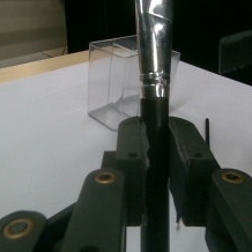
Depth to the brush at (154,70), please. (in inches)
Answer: 3.2 inches
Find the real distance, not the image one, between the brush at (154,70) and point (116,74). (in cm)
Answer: 21.2 centimeters
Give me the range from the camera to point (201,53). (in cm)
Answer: 97.8 centimeters
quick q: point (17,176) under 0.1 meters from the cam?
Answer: No
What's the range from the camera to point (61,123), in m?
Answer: 0.324 meters
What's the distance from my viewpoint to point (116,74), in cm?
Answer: 28.9 centimeters
